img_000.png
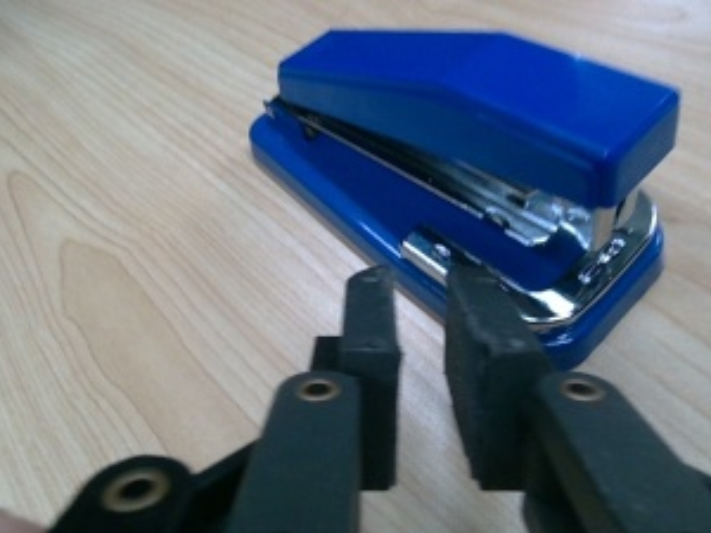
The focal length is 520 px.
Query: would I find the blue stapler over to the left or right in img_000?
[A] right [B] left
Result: [A]
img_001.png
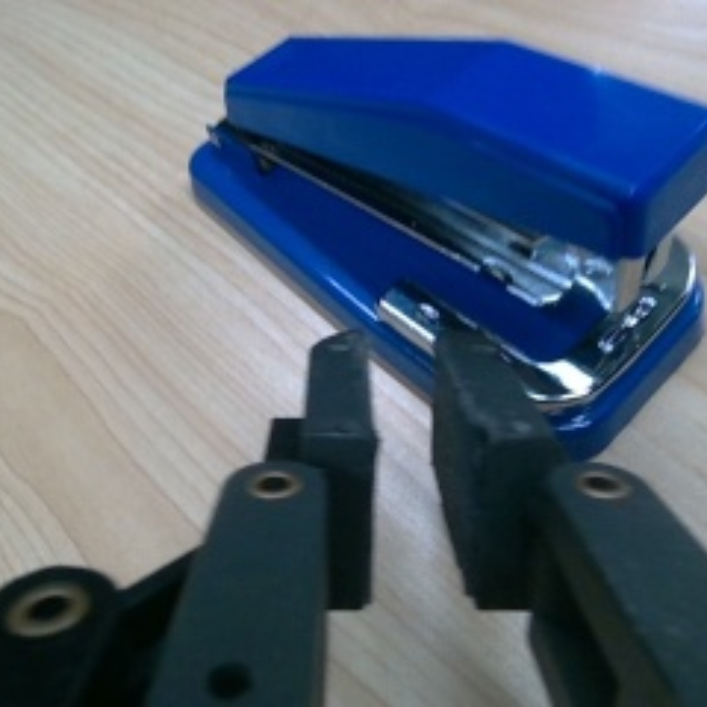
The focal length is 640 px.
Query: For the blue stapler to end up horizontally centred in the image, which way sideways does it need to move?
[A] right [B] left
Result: [B]
